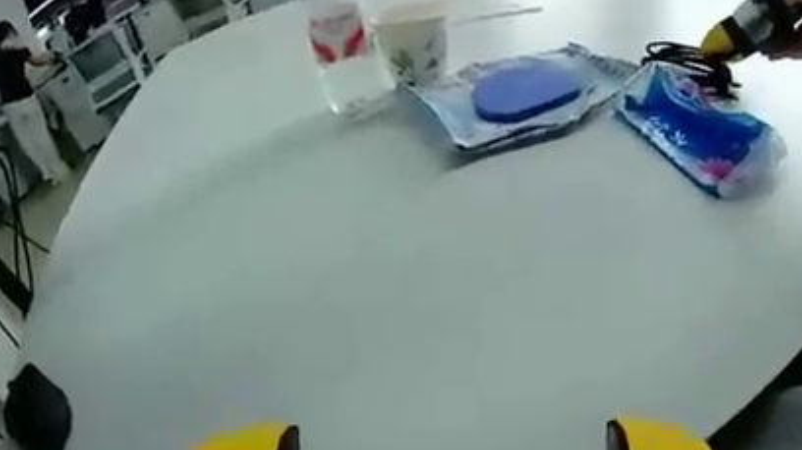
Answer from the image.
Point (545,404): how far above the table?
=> It's 0.0 cm up.
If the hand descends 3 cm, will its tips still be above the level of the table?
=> Yes.
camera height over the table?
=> The camera is at 18.2 cm.
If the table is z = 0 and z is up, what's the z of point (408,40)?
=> It's 6.3 cm up.
